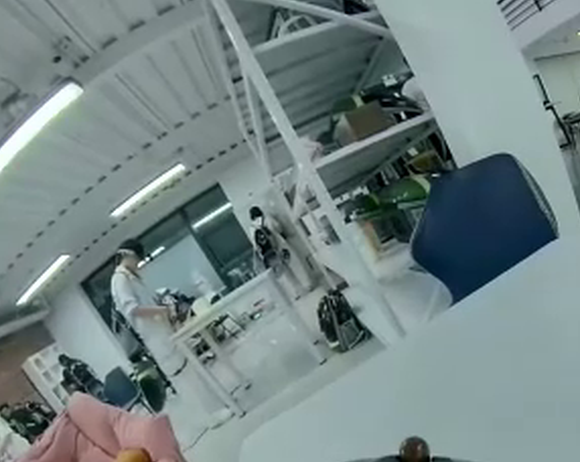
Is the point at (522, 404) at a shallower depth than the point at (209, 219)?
Yep.
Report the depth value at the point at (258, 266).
5.10 m.
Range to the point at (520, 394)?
0.18 m.
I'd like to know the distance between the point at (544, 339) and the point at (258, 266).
4.96 m.
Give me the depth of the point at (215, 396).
2.38 m.
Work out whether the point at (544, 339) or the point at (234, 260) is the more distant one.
The point at (234, 260).
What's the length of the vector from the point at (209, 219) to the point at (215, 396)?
3.17 m.
